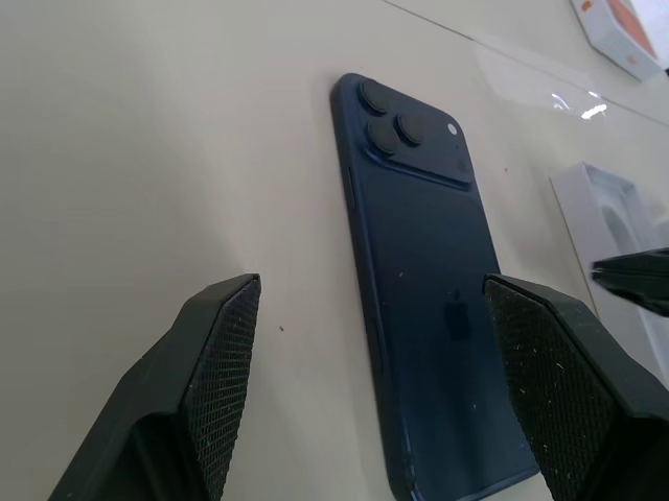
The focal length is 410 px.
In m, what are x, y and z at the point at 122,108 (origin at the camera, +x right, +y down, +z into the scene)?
(-0.059, -0.041, 0.113)

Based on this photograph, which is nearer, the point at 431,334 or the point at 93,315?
the point at 93,315

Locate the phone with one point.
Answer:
(428, 302)

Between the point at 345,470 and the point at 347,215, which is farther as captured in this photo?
the point at 347,215

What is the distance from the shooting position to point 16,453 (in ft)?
0.243

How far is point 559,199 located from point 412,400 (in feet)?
0.649

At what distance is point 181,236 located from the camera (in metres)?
0.108

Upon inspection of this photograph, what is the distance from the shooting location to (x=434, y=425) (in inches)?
4.98

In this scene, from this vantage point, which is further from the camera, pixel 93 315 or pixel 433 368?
pixel 433 368

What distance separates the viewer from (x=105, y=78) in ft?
0.371

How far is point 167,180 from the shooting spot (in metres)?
0.113

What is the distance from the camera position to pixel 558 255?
237 mm

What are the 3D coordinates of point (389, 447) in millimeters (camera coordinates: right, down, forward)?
(16, 57, 121)

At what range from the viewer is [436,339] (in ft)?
0.460

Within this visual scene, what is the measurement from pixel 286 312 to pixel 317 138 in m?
0.069

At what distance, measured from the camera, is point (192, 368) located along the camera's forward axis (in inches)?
2.47

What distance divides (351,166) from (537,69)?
264 mm

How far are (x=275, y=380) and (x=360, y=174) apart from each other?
7.8cm
